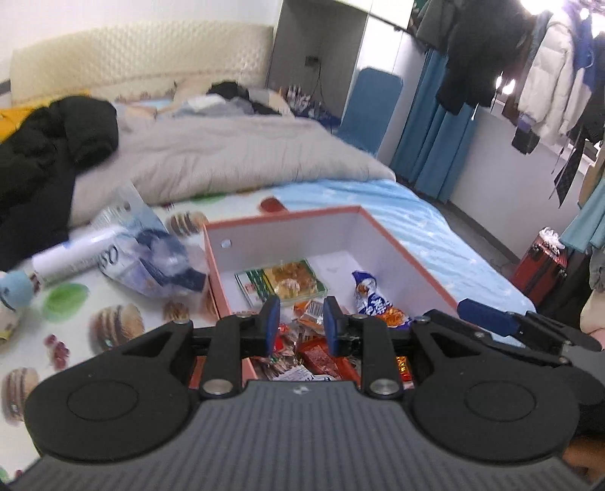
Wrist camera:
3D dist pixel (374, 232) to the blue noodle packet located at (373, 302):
5.7 inches
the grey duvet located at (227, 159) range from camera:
29.1 inches
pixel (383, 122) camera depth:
63.0 inches
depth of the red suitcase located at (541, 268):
45.7 inches
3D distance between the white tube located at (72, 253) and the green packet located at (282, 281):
15.9 inches
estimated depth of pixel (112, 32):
41.6 inches
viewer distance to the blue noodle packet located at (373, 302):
17.6 inches
